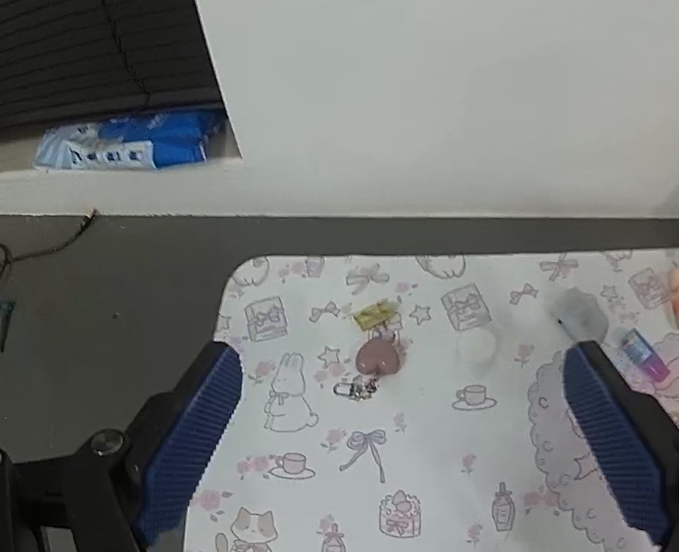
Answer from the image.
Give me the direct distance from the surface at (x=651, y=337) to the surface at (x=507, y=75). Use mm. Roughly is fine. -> 270
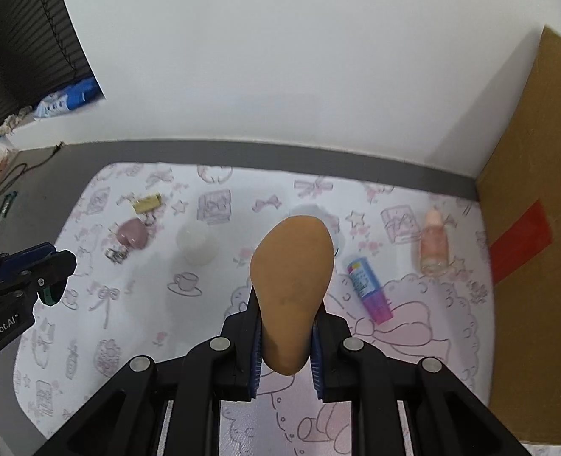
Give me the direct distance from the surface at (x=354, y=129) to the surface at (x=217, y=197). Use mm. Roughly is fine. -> 172
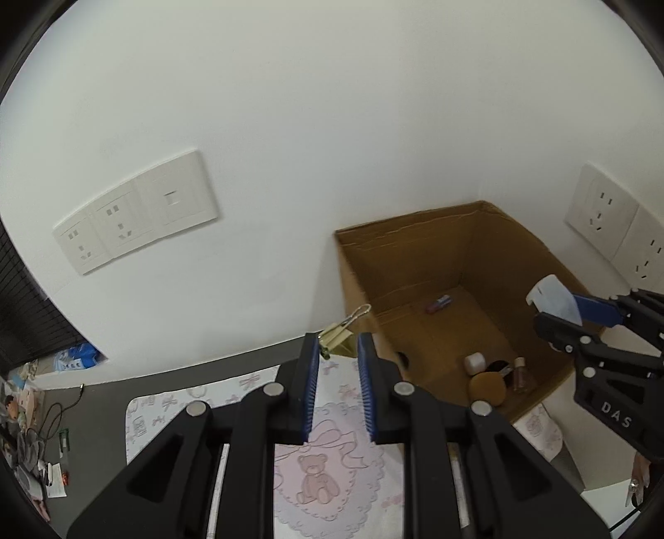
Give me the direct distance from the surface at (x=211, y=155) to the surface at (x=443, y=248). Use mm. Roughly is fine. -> 372
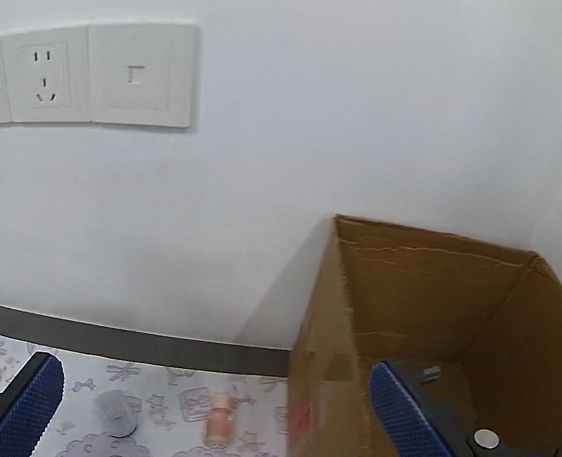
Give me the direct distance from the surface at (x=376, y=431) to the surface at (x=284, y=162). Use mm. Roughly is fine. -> 317
